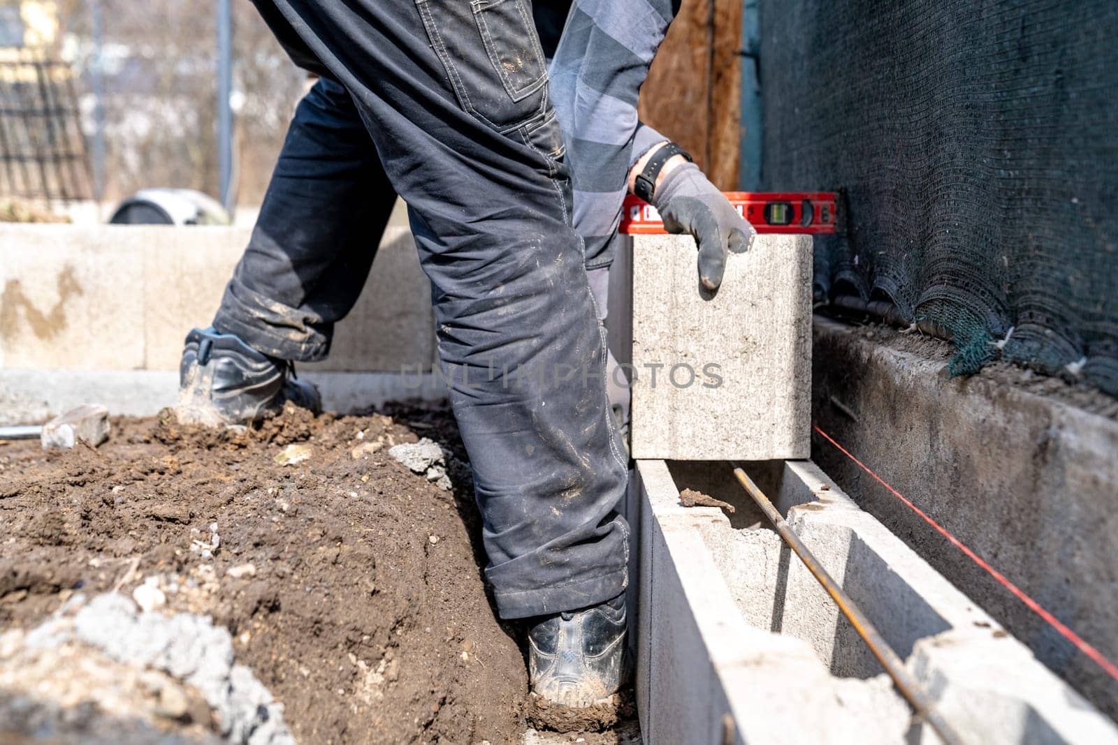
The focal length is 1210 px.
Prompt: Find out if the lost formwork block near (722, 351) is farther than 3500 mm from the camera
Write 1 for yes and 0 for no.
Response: 0

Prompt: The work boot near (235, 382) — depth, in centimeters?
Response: ~156.9 cm

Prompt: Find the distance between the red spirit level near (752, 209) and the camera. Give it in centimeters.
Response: ~156.5 cm

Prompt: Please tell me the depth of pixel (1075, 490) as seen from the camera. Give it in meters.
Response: ~0.998 m

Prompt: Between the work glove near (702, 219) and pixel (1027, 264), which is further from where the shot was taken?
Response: The work glove near (702, 219)

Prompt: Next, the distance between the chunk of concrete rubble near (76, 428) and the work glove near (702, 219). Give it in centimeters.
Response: ~85.0 cm

